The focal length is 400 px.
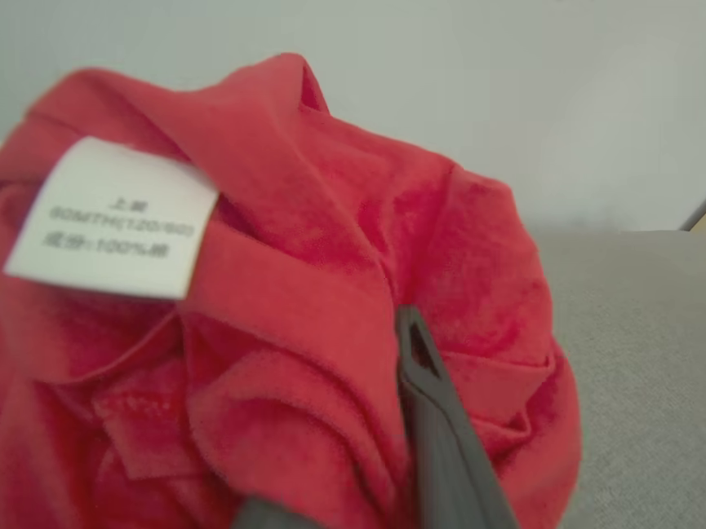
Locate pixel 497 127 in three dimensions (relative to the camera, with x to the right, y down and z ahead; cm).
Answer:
(16.8, -16.1, 46.1)

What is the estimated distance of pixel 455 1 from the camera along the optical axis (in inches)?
14.07

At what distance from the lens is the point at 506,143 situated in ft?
1.579

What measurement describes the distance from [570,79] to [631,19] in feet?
0.266

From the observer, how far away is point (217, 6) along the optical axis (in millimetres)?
311

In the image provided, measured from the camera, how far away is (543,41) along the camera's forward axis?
404 mm

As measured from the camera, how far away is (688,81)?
1.627 ft

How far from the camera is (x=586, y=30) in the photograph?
0.405 meters

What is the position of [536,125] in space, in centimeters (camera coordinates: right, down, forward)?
(22.2, -16.9, 47.4)

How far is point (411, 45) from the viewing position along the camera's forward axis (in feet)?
1.225

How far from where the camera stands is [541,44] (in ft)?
1.331

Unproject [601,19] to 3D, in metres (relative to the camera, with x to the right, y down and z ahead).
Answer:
(0.258, -0.257, 0.401)

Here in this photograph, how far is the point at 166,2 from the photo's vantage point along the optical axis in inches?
11.83
